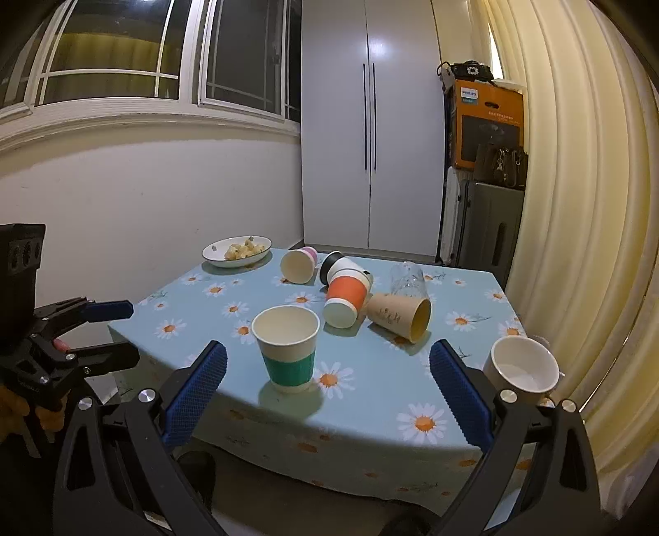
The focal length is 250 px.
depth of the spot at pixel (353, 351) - 357 millimetres
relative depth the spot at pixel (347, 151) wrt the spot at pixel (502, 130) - 610 millimetres
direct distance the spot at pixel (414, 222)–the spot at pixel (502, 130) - 877 millimetres
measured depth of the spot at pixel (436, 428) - 224 millimetres
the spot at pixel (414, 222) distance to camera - 1640 millimetres
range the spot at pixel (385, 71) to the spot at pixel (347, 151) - 658 millimetres
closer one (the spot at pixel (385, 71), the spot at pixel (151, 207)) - the spot at pixel (151, 207)
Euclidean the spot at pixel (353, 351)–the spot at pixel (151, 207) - 811 millimetres
